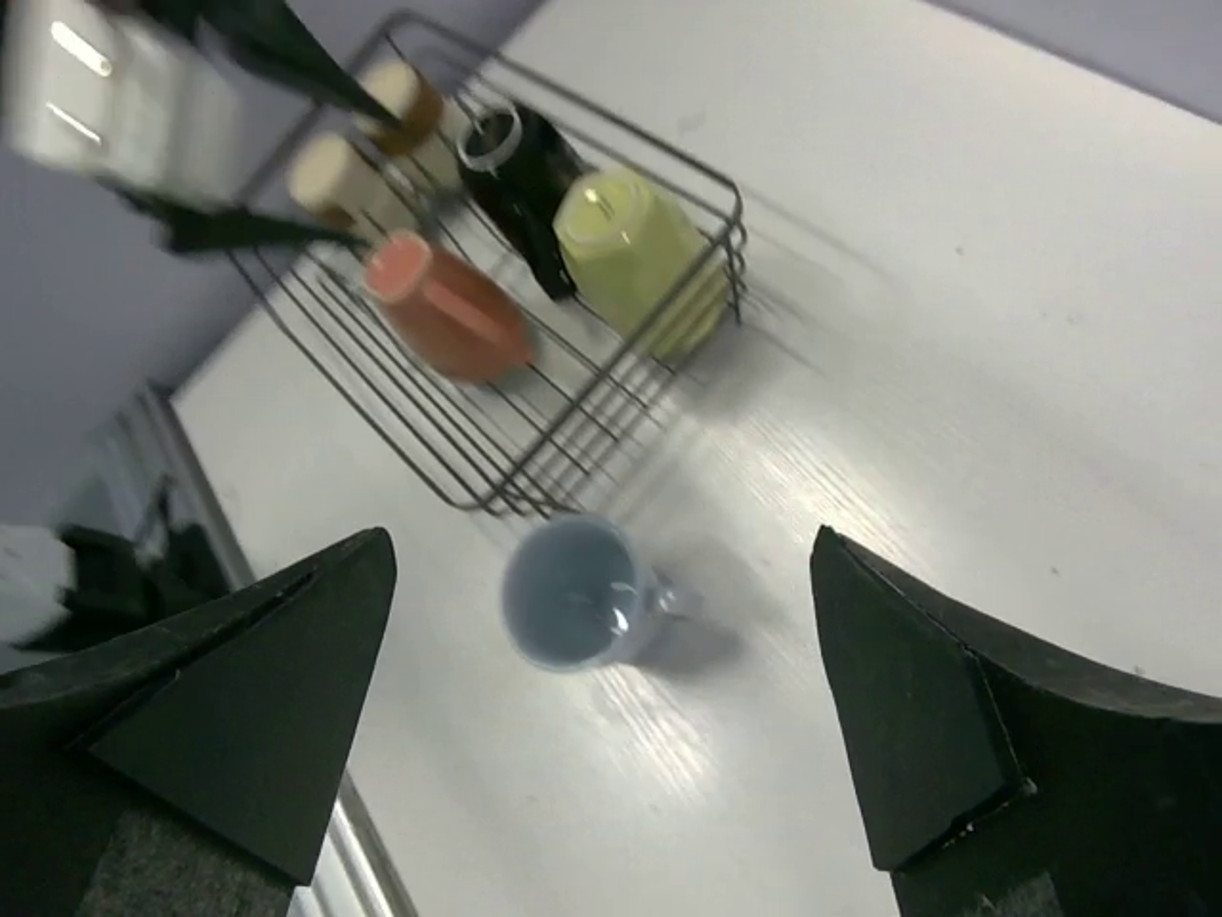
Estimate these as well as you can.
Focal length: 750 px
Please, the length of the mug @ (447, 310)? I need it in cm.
12.1 cm
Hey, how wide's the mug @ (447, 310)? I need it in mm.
72 mm
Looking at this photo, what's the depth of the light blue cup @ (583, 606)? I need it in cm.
46.2 cm
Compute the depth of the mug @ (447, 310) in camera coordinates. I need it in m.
0.506 m
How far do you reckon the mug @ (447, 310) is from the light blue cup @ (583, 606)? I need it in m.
0.216 m
